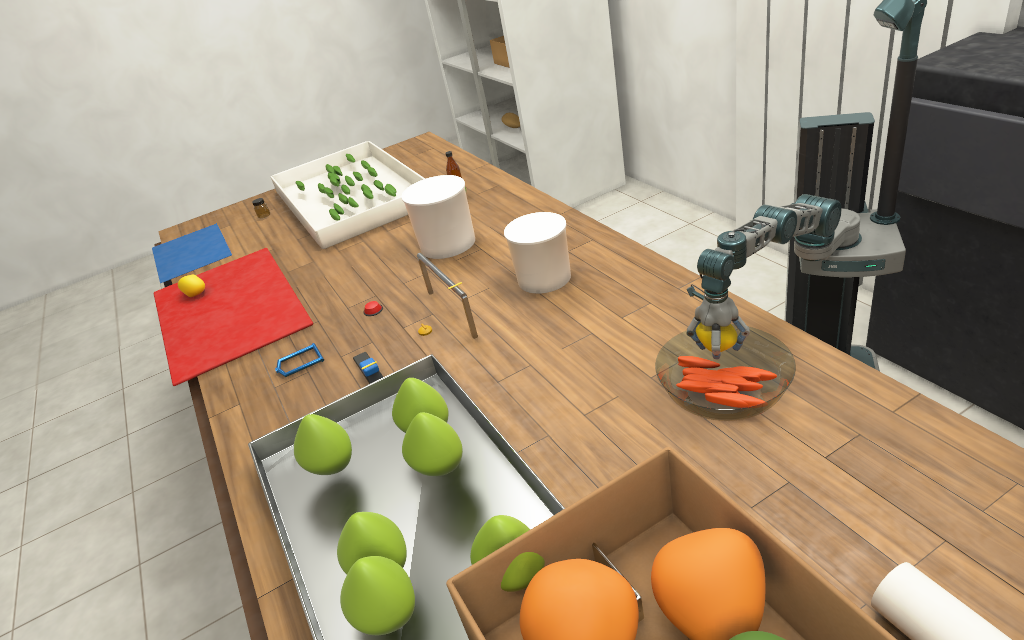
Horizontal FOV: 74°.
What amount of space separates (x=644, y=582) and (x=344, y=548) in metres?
0.646

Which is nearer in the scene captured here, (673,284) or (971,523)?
(971,523)

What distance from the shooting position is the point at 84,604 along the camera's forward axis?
2.769 meters

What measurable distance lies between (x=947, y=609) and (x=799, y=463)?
479mm

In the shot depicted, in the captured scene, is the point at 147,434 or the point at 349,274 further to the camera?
the point at 147,434

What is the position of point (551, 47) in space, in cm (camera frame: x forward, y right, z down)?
(423.7, 24.8, -170.9)

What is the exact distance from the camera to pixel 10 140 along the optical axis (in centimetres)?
483.8

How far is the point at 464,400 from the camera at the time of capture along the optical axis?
1.979 meters

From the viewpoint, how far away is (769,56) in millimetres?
3385

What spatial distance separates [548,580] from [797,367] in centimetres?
104.5

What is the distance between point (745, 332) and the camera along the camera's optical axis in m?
1.804

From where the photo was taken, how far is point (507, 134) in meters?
4.836

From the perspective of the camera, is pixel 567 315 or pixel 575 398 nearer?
pixel 575 398

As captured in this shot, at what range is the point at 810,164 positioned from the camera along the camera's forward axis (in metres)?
2.278

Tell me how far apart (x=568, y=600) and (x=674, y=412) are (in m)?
0.776

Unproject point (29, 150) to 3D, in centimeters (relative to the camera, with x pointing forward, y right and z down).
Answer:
(491.7, -351.1, -123.4)

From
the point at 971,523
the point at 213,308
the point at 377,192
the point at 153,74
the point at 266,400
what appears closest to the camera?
the point at 971,523

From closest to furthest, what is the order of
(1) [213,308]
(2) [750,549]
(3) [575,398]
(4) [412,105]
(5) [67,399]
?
1. (2) [750,549]
2. (3) [575,398]
3. (1) [213,308]
4. (5) [67,399]
5. (4) [412,105]

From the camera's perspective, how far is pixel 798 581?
47.83 inches

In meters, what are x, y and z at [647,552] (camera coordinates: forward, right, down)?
(1.500, 0.301, 0.516)

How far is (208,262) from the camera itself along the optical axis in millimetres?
3207

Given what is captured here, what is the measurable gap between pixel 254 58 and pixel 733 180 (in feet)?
12.558

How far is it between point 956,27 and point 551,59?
7.525 ft
